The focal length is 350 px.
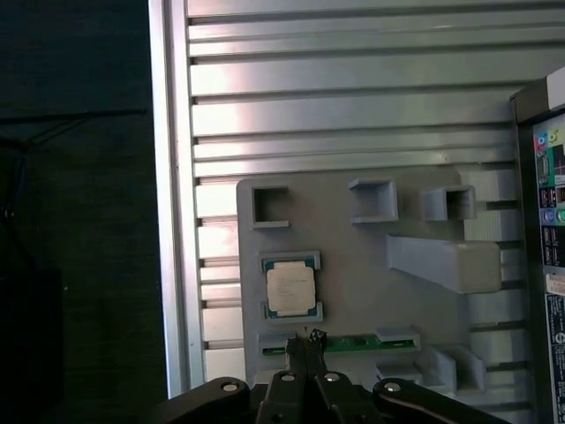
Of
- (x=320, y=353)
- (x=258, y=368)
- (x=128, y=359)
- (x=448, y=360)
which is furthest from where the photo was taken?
(x=128, y=359)

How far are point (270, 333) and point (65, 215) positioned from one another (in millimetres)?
1090

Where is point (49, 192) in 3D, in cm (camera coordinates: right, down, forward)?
(-77.2, -8.2, 115.5)

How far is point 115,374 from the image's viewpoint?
3.722 ft

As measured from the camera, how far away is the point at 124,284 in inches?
45.00

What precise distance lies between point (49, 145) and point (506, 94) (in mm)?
1295

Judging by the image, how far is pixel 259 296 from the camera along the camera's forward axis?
0.330 metres

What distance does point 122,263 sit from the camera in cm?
114.5

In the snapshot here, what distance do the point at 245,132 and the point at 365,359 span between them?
0.810ft

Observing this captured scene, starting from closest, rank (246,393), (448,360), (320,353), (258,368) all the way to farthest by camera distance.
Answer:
(246,393), (320,353), (448,360), (258,368)

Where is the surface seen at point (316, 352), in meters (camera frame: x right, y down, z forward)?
(0.015, 0.057, 0.146)

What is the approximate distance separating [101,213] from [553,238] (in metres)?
1.191

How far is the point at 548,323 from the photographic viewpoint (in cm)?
32.4

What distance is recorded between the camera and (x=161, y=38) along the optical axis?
341 mm

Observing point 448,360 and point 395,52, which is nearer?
point 448,360

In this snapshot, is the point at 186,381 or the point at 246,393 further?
the point at 186,381

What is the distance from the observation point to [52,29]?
1191 millimetres

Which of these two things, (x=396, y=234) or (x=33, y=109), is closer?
(x=396, y=234)

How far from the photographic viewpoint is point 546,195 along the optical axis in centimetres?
31.6

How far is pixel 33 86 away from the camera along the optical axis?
1.183 m

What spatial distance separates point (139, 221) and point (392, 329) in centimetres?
100.6

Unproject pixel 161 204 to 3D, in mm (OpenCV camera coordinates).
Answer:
(-117, -12, 339)

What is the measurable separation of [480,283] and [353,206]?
0.154 metres
